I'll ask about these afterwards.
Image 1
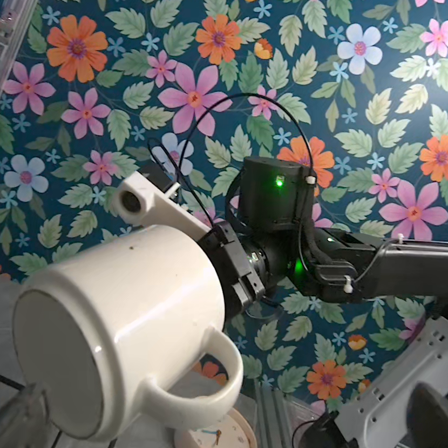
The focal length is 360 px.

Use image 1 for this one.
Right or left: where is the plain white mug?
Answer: left
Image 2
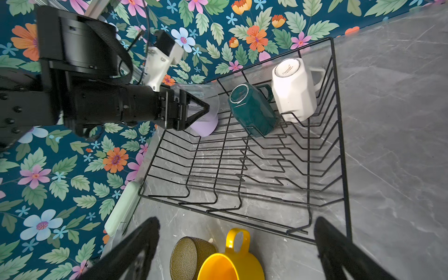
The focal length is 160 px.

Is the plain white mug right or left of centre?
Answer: right
